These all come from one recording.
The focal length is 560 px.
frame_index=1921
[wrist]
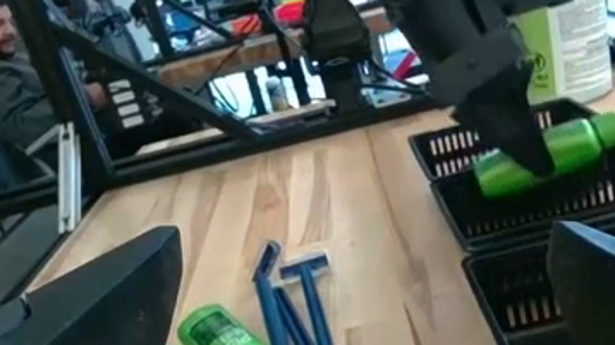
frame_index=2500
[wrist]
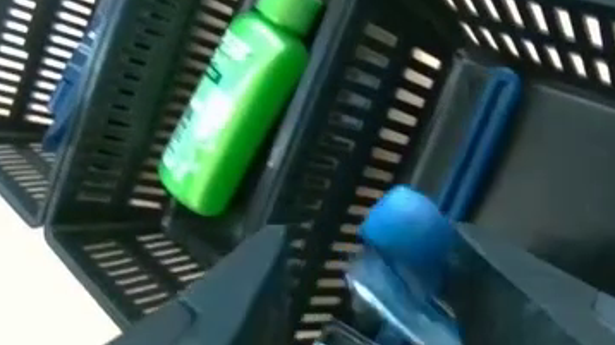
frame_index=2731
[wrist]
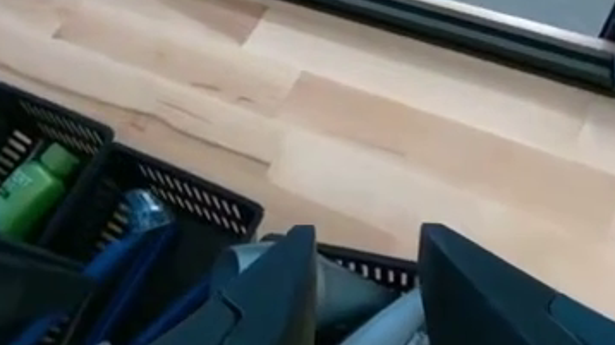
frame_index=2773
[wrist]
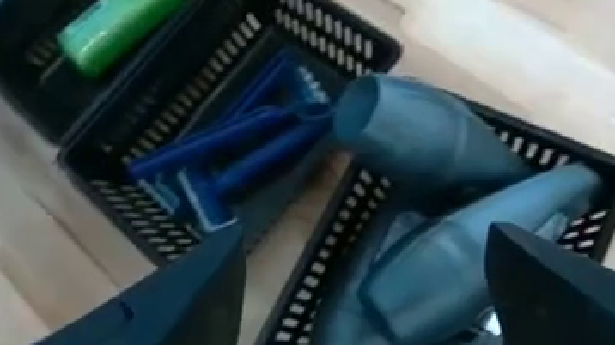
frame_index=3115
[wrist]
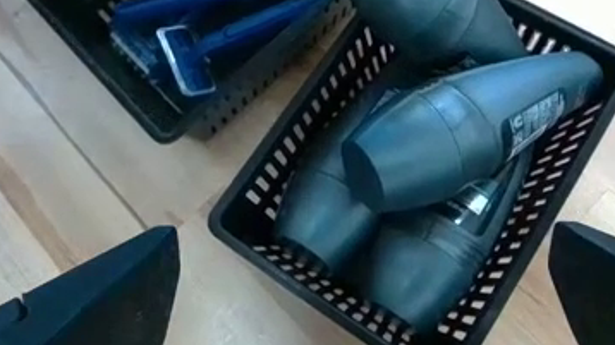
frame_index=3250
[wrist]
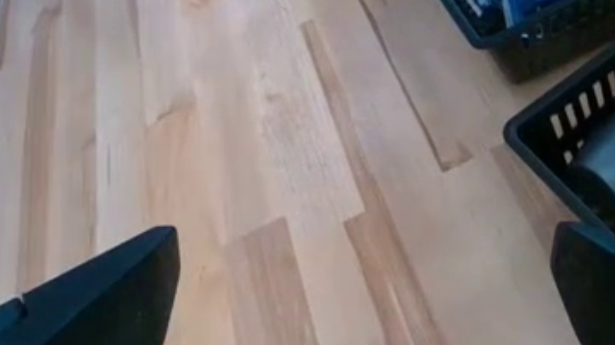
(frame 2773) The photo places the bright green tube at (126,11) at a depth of 35 centimeters.
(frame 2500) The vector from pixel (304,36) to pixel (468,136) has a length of 8 centimeters.
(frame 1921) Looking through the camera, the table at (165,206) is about 68 centimeters away.
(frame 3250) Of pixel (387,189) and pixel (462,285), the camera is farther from pixel (387,189).
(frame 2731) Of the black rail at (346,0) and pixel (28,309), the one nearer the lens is pixel (28,309).
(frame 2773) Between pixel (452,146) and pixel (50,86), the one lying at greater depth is pixel (50,86).
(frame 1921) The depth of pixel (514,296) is 32 centimeters.
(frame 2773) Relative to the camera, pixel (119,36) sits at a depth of 35 centimeters.
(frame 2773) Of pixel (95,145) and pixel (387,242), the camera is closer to pixel (387,242).
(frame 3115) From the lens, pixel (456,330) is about 22 centimeters away.
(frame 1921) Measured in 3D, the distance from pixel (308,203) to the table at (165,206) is 19 centimeters.
